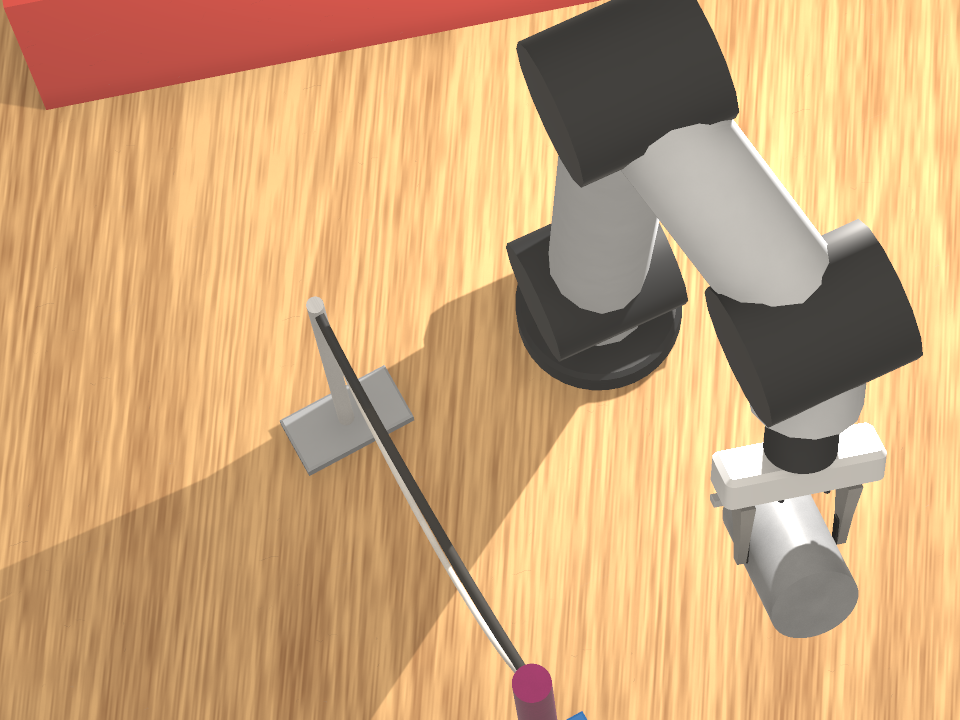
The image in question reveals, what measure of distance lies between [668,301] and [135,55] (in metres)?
0.495

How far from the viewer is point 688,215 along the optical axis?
2600 mm

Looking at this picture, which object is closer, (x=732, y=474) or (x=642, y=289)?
(x=732, y=474)

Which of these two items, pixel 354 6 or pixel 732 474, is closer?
pixel 732 474

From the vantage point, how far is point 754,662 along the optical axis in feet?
10.410

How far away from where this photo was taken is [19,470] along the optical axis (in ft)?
10.672

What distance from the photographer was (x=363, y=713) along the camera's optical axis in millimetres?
3176

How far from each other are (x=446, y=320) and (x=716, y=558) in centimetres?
30.0

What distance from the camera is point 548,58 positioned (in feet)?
8.382

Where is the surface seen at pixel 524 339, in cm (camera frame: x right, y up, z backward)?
(3.6, 1.7, -323.9)

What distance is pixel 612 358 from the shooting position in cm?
322.0

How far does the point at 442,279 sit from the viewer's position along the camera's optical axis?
3.285 metres

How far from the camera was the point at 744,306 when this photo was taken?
2.627 metres

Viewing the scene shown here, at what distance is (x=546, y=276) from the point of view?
3.124 meters

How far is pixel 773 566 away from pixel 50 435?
73.9cm

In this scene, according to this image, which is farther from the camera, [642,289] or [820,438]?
[642,289]

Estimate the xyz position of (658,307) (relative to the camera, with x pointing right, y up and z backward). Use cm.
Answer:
(14.2, 4.2, -315.5)

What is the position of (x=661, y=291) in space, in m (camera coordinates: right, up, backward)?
(0.143, 0.054, -3.141)

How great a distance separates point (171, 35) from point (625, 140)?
30.87 inches

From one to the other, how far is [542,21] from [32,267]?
18.71 inches

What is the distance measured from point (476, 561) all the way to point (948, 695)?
392mm
